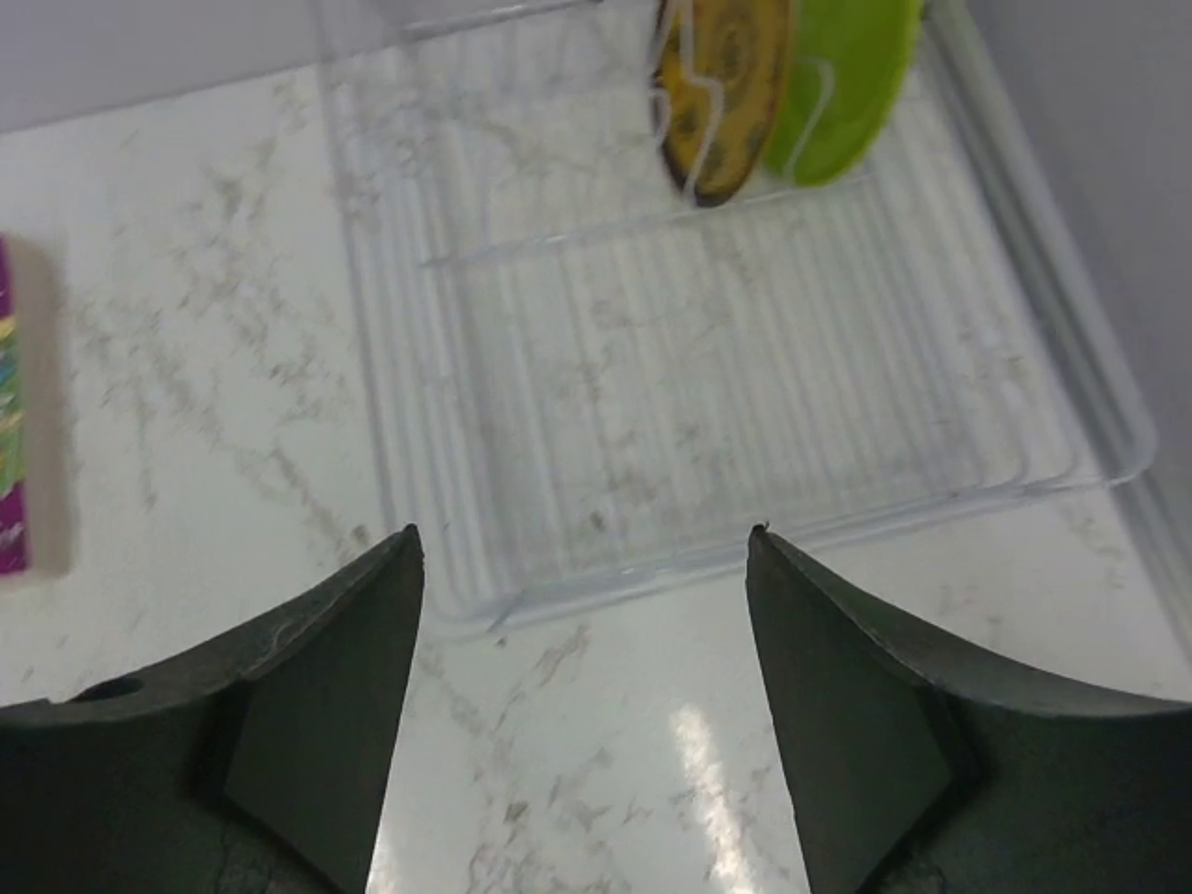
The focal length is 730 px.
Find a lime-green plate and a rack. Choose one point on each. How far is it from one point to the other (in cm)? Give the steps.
Lime-green plate: at (853, 41), depth ≈ 35.7 cm
Rack: at (623, 377), depth ≈ 41.9 cm
Offset in the image plane ≈ 19.5 cm
Depth offset = 41.9 - 35.7 = 6.2 cm
Straight-line distance = √(offset in the image plane² + depth offset²) = √(19.5² + 6.2²) = 20.5 cm
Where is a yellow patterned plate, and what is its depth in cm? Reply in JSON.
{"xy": [734, 45], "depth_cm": 37.6}
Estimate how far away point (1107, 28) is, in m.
0.41
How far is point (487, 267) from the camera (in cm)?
43.8
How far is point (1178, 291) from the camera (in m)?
0.41
